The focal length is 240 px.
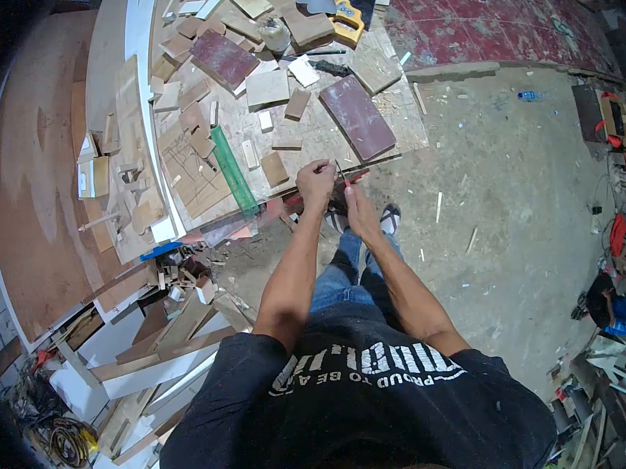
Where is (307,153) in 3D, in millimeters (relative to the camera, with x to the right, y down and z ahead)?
(-15, -192, 553)

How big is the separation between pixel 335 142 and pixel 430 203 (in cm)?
91.0

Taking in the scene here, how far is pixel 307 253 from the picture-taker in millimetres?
422

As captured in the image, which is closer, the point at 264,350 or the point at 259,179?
the point at 264,350

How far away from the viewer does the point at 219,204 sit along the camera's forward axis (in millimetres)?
617

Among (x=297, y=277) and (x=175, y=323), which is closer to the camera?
(x=297, y=277)

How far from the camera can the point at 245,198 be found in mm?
603

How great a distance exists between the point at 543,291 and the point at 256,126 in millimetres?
2274

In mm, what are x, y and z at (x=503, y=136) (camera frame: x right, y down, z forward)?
(1113, -606, 1013)

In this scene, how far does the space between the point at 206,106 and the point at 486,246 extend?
160.6 centimetres

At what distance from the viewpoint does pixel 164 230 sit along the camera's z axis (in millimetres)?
641

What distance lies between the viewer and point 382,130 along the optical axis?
491 mm

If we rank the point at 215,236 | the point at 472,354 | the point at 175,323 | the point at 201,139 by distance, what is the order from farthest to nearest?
1. the point at 175,323
2. the point at 215,236
3. the point at 201,139
4. the point at 472,354

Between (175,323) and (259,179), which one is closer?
(259,179)

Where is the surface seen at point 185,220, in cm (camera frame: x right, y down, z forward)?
(-38.0, -4.5, 64.7)

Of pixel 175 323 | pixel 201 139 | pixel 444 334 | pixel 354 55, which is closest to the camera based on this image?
pixel 444 334

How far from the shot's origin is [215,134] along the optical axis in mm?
559

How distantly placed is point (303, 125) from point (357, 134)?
0.132 metres

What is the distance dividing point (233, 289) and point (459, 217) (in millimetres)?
1521

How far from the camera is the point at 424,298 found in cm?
39.3

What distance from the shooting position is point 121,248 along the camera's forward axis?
2.353ft

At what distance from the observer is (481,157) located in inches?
42.58

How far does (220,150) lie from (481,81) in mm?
1397
